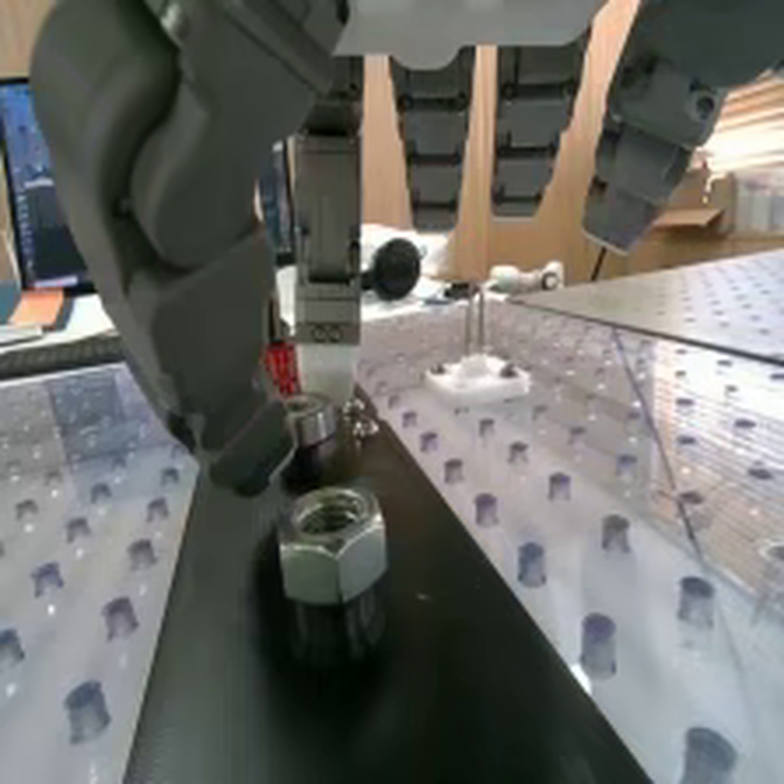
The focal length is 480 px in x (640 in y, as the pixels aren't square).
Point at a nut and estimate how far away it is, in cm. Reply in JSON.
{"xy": [334, 544], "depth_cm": 8.1}
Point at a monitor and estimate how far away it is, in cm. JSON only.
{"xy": [47, 253], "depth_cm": 93.6}
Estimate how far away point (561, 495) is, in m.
0.139
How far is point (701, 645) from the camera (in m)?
0.088
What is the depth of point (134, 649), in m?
0.104
